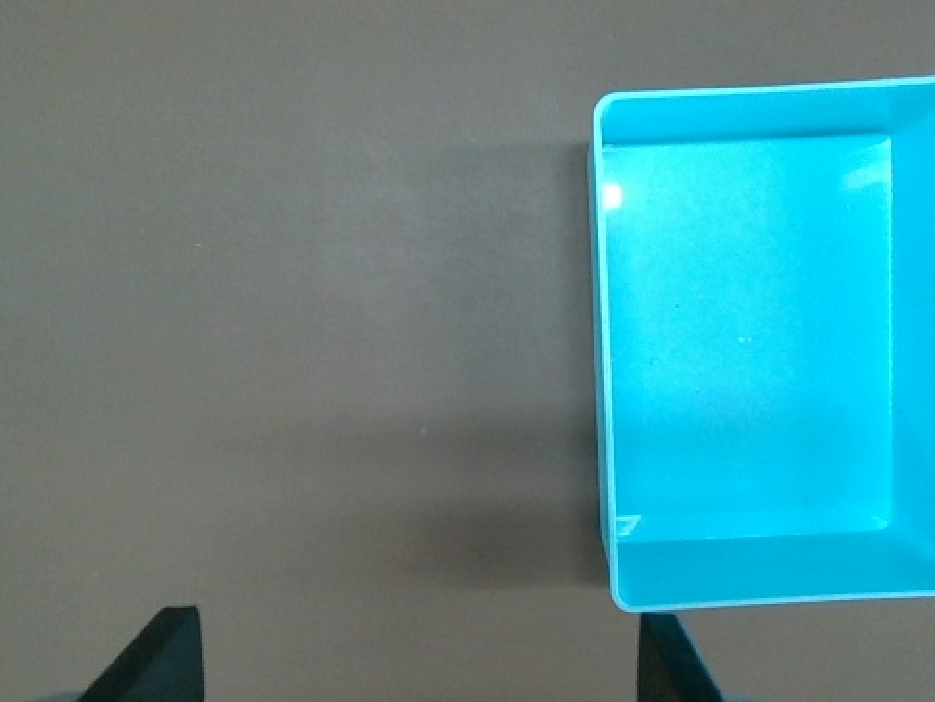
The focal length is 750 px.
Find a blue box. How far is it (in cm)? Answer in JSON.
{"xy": [793, 237], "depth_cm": 54.2}
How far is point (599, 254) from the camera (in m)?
0.450
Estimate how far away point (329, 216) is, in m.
0.548
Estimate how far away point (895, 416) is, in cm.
54.8
